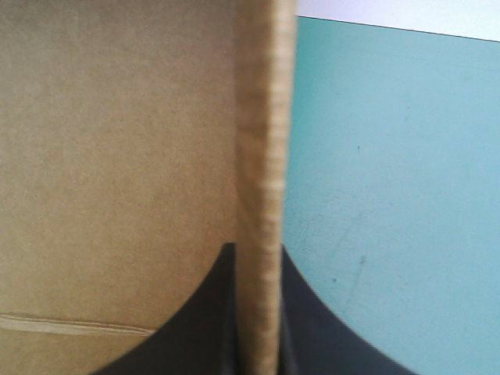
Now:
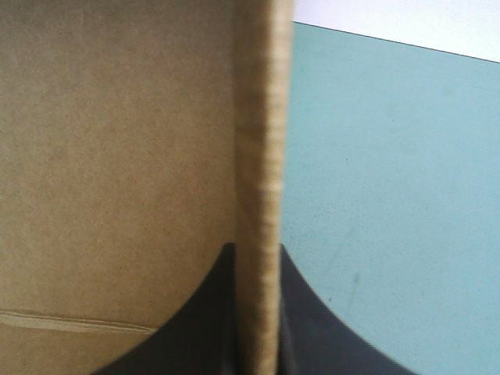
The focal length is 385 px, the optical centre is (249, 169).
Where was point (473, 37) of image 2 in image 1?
[496, 21]
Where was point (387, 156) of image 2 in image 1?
[399, 143]
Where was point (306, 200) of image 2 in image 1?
[316, 186]
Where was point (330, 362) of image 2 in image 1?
on the gripper
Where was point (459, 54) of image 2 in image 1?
[482, 39]
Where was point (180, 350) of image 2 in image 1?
on the gripper
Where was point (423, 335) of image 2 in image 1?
[429, 317]
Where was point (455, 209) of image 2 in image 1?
[469, 194]
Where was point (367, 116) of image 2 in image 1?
[381, 105]
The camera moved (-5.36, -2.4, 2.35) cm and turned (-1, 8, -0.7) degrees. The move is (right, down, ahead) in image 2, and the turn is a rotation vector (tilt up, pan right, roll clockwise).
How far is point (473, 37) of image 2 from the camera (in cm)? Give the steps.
In image 1: (496, 21)
Lens distortion: small
Corrected for the turn = (496, 21) rotated by (1, -8, 0.7) degrees = (429, 27)
Disparity in x = 429 - 473 = -44 px
Pixels from centre = 429 - 249 = 180 px
Depth = (focal length * move right - pixels from centre * move ahead) / disparity = (385 * (-5.36) - 180 * 2.35) / (-44) = (-2063.6 - 423) / (-44) = -2486.6 / (-44) = 56.5 cm
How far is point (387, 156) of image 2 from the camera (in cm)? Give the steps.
In image 1: (399, 143)
Lens distortion: small
Corrected for the turn = (399, 143) rotated by (1, -8, 0.7) degrees = (340, 139)
Disparity in x = 340 - 387 = -47 px
Pixels from centre = 340 - 249 = 91 px
Depth = (focal length * move right - pixels from centre * move ahead) / disparity = (385 * (-5.36) - 91 * 2.35) / (-47) = (-2063.6 - 213.85) / (-47) = -2277.45 / (-47) = 48.5 cm
